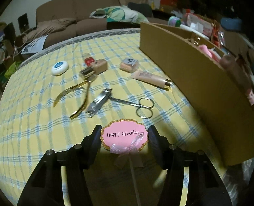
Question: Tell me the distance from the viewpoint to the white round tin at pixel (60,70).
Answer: 7.1 in

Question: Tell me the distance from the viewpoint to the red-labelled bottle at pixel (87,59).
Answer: 8.4 in

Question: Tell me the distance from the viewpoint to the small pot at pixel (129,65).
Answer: 7.4 in

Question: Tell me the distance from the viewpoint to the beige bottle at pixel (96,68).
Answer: 7.0 in

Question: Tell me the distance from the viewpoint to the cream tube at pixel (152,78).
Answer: 6.8 in

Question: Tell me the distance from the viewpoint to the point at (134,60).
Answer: 7.6 in

